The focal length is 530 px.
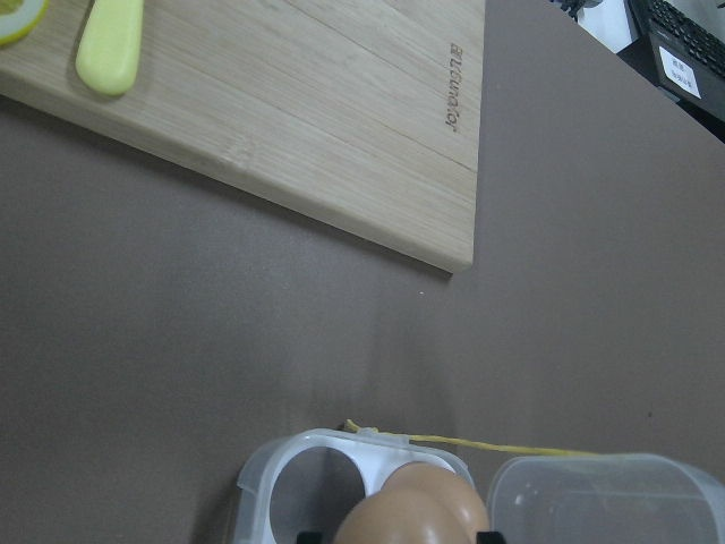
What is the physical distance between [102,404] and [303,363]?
0.086m

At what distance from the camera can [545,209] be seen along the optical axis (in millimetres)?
384

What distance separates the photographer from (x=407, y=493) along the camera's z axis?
168 millimetres

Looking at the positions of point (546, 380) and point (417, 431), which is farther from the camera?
point (546, 380)

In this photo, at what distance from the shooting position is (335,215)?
269 mm

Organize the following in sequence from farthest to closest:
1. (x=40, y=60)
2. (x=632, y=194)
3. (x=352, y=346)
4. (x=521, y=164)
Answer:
(x=632, y=194) → (x=521, y=164) → (x=352, y=346) → (x=40, y=60)

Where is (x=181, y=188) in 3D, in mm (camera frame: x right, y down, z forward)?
(-83, -40, 241)

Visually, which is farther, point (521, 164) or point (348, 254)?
point (521, 164)

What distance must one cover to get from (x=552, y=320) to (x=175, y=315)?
24.4cm

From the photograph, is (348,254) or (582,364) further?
(582,364)

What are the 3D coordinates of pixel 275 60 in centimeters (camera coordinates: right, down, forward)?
(-4.5, -10.9, 26.9)

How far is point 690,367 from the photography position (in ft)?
1.401

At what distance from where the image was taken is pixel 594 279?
391 millimetres

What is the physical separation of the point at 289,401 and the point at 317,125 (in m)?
0.139

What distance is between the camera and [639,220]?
449 mm

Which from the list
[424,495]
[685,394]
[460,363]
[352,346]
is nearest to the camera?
[424,495]

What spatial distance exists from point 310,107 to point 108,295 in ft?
0.445

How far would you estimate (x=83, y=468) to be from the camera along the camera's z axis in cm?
19.2

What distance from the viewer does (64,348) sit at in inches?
7.85

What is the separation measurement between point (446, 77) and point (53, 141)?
23.0cm

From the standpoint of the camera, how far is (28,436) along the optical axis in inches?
7.32

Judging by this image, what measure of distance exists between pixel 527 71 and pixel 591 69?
99 mm

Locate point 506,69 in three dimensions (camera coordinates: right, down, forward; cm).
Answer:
(11.1, -15.9, 40.8)
